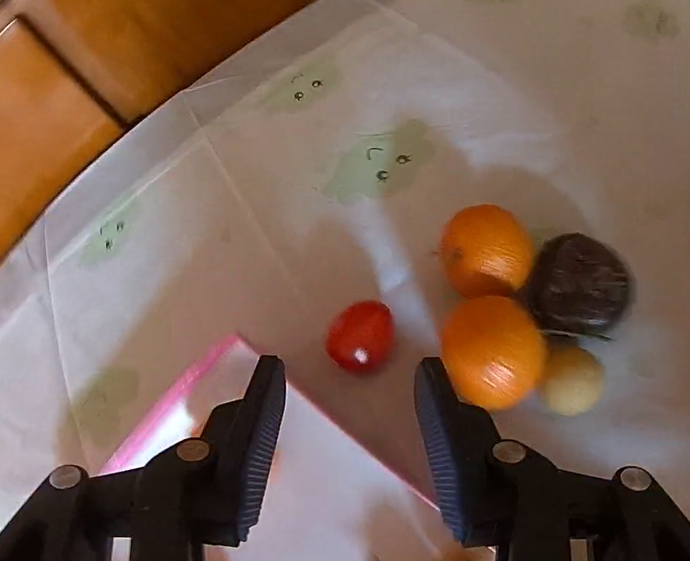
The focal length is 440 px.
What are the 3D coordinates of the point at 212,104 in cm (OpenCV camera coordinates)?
(-9.9, -12.8, 29.0)

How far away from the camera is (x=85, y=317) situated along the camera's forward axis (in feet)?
0.81

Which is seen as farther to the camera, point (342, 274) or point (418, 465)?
point (342, 274)

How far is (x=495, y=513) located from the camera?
0.213ft

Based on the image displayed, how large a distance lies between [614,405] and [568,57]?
20.8 centimetres

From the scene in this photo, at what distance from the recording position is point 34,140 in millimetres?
285

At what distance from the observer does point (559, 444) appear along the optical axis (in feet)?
0.49

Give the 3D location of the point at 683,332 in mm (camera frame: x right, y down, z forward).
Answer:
(148, 25, 147)

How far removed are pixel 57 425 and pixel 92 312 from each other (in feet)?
0.26

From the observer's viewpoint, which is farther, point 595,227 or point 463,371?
point 595,227

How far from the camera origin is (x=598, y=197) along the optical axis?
184 millimetres

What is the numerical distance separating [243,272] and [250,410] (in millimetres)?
141

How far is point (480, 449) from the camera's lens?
7.9cm

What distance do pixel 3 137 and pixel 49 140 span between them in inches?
1.73

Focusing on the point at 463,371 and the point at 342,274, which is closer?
the point at 463,371

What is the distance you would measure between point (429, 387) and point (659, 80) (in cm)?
25.0

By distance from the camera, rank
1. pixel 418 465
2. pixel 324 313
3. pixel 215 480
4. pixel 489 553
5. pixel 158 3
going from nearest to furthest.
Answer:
pixel 215 480
pixel 489 553
pixel 418 465
pixel 324 313
pixel 158 3

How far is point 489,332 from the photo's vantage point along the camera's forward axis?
143 millimetres

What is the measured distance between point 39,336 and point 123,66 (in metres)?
0.22

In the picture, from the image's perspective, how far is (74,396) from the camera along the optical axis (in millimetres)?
225

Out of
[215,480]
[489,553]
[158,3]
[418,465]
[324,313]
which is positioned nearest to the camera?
[215,480]

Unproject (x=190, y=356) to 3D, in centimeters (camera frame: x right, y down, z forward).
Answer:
(-8.0, 4.0, 21.3)

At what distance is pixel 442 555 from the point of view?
14.0cm
